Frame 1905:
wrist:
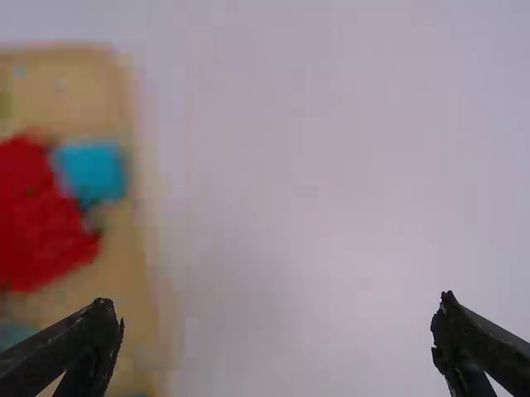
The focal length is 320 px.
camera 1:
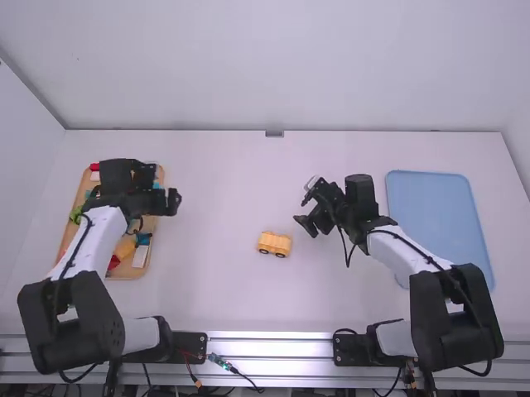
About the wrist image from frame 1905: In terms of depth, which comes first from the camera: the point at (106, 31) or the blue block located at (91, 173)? blue block located at (91, 173)
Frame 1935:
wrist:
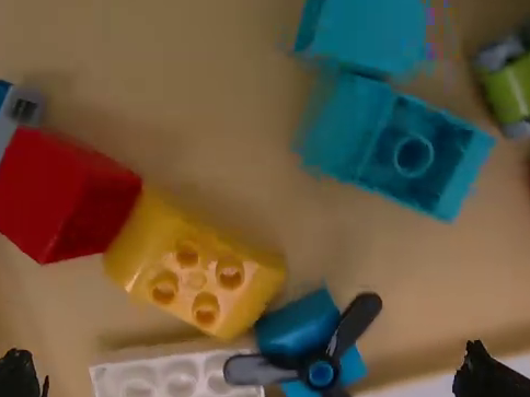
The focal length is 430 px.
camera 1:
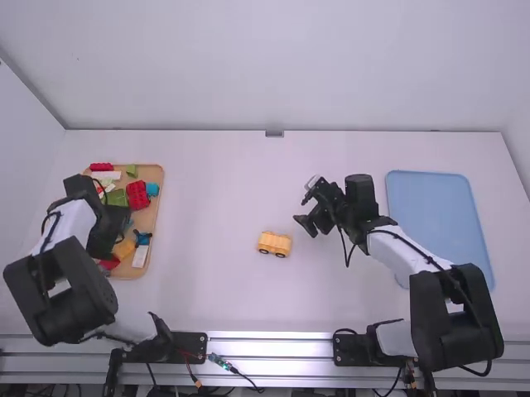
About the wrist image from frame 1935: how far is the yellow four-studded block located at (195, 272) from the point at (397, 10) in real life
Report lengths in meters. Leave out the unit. 0.101
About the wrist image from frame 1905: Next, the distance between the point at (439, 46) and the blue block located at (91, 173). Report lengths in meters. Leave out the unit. 0.300
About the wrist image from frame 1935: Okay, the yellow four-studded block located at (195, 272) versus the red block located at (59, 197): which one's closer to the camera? red block
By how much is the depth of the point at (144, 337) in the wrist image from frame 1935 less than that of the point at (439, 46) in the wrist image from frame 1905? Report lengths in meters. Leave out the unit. 0.115
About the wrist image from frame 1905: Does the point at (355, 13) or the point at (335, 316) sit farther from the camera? point at (355, 13)
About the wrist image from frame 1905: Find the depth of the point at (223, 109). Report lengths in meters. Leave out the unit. 0.252
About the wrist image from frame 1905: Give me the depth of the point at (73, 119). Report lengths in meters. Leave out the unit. 0.235
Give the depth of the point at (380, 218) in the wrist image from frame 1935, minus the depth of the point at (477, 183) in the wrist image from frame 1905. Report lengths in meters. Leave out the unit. -0.093
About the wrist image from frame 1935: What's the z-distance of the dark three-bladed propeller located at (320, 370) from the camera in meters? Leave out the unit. 0.150
